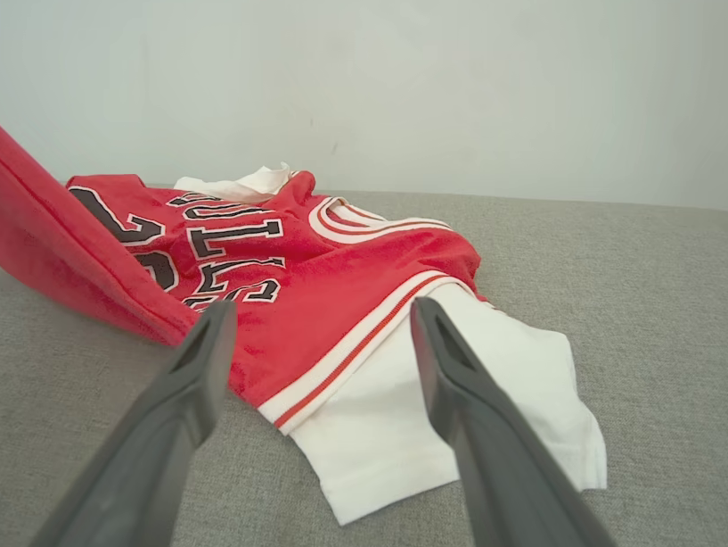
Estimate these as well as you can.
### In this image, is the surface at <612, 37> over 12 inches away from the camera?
yes

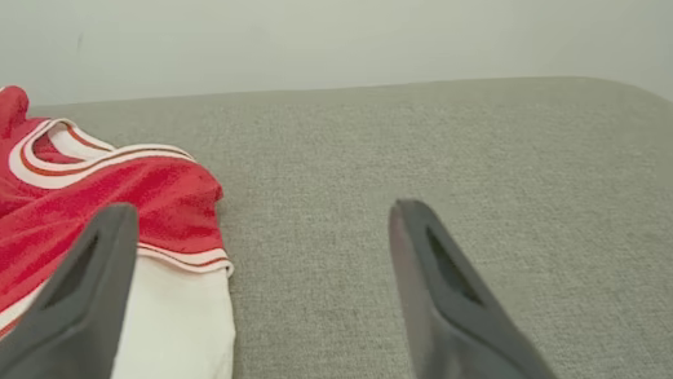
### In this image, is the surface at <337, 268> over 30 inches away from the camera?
no

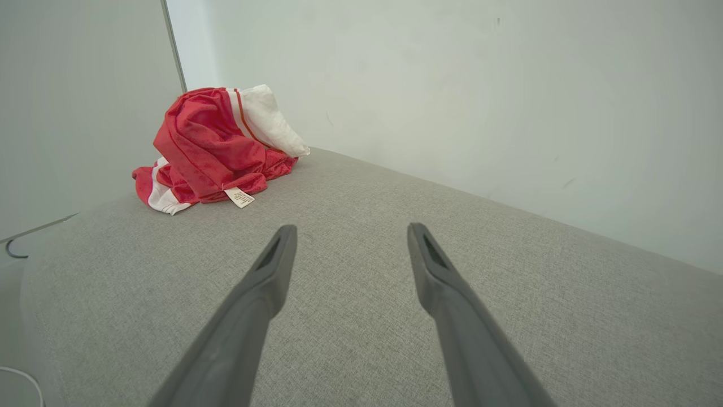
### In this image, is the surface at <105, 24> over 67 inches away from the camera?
no

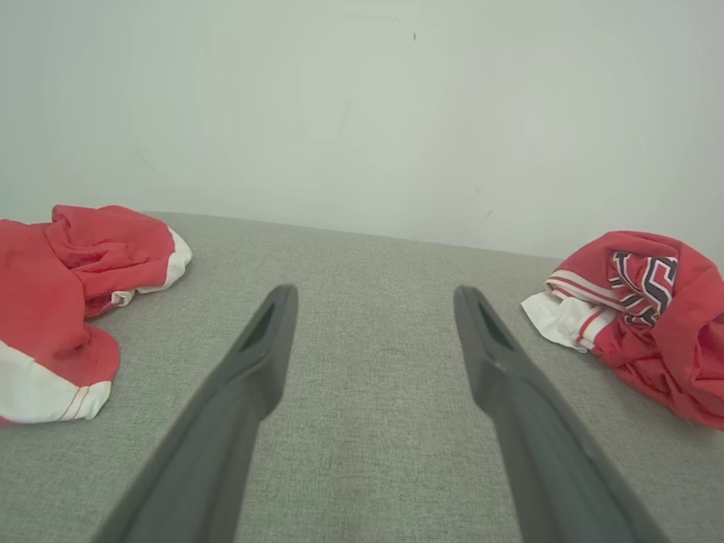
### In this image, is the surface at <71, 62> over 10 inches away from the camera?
yes

